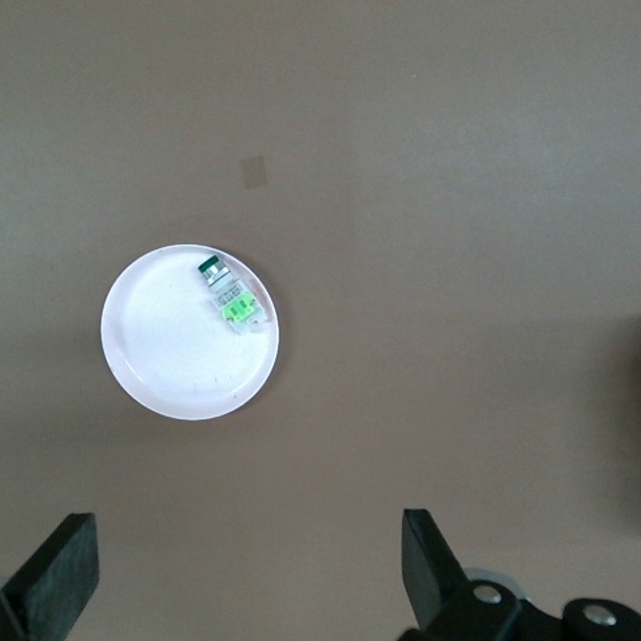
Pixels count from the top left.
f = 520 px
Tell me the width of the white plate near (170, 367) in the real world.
18.8 cm
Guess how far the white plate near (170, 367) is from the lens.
56.2 cm
